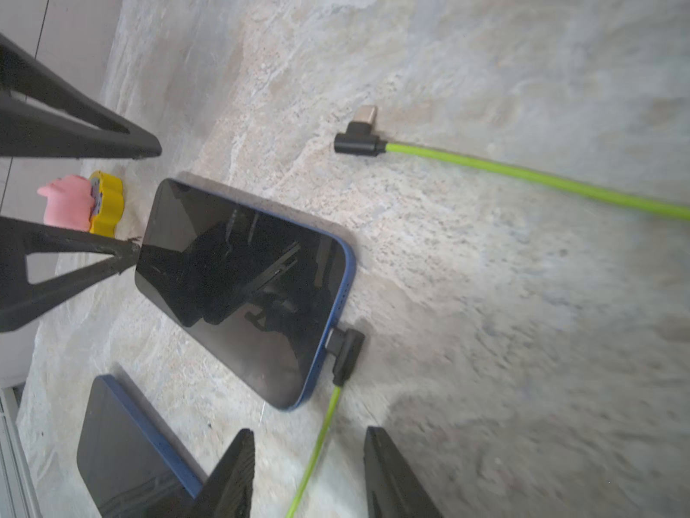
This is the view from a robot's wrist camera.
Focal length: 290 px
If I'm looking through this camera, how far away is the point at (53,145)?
117 millimeters
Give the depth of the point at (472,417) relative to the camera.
91 millimeters
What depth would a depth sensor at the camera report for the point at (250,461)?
85 millimeters
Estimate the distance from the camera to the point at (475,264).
98 millimeters
